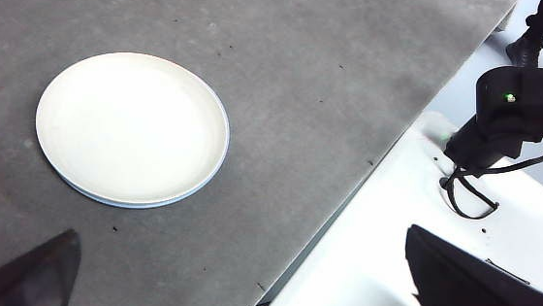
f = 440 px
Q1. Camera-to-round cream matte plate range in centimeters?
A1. 51.3

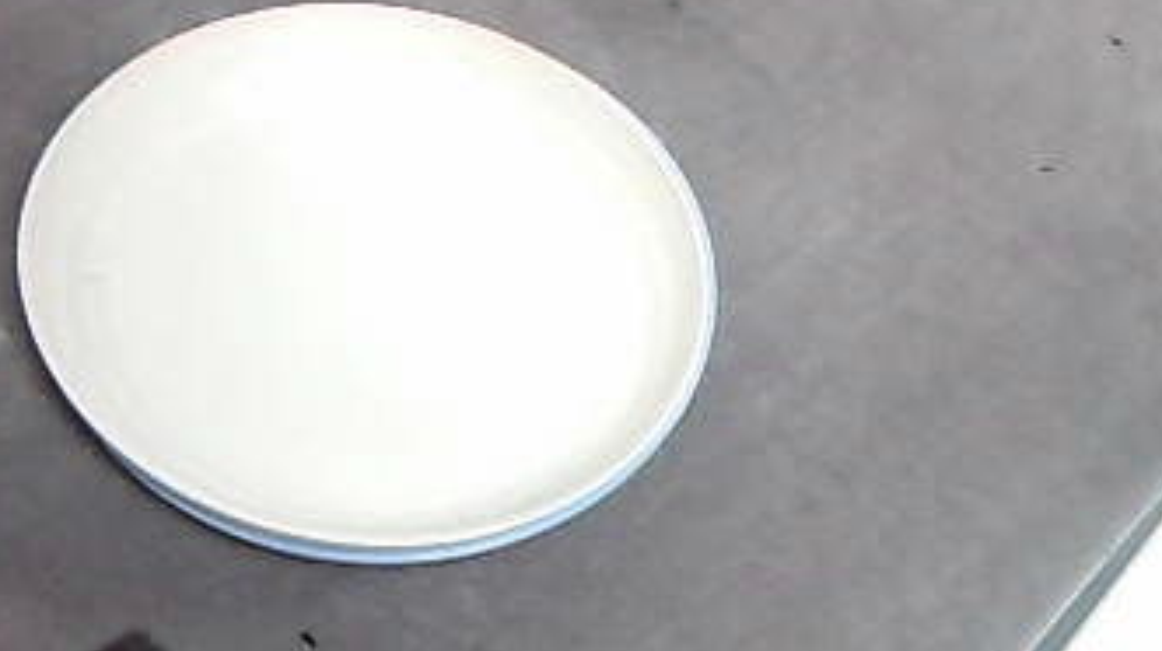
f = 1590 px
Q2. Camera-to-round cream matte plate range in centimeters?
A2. 51.3

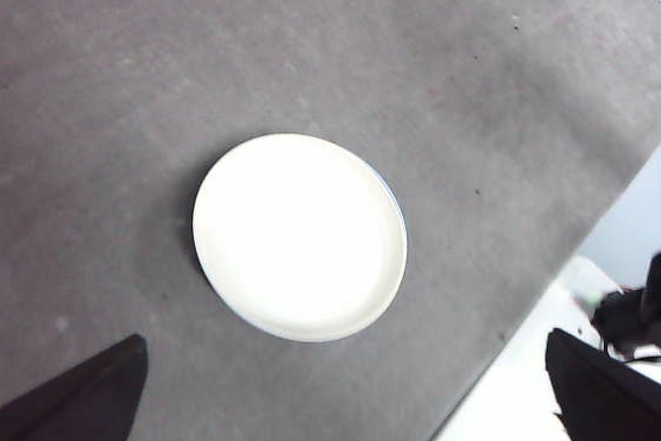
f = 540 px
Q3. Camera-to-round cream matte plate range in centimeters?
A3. 51.6

